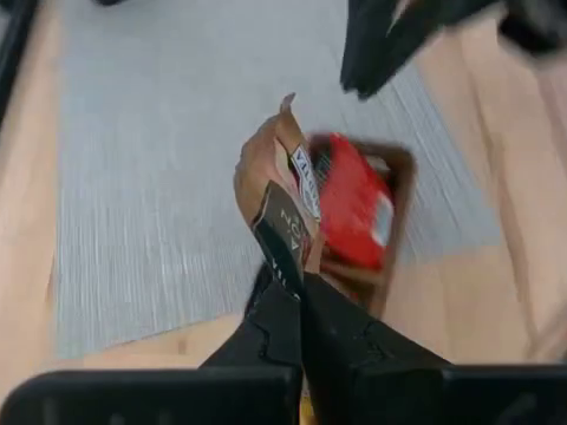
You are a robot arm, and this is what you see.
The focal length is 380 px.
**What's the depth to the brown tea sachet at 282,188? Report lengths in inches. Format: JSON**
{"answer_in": 4.1}

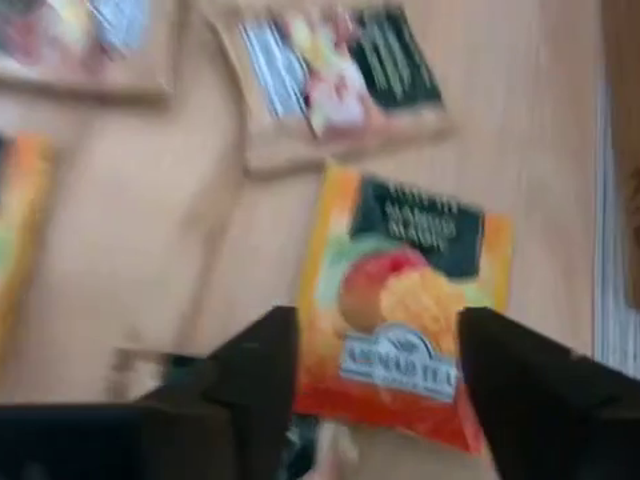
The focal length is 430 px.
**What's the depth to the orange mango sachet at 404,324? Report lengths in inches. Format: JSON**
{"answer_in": 4.8}

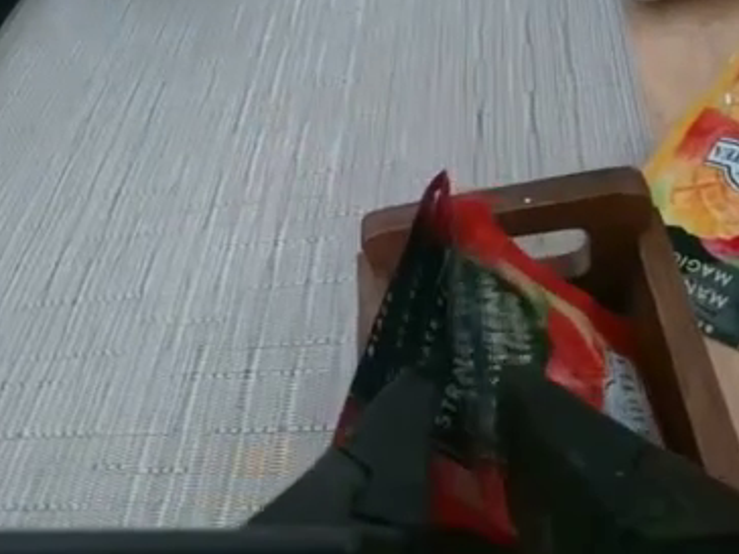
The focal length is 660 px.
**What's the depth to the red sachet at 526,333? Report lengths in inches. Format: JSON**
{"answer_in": 5.3}

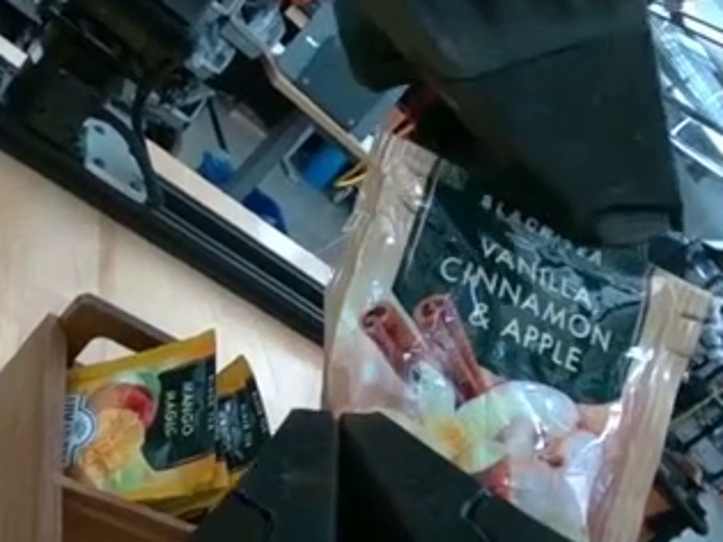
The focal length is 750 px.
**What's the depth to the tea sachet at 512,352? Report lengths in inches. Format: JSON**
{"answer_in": 5.0}

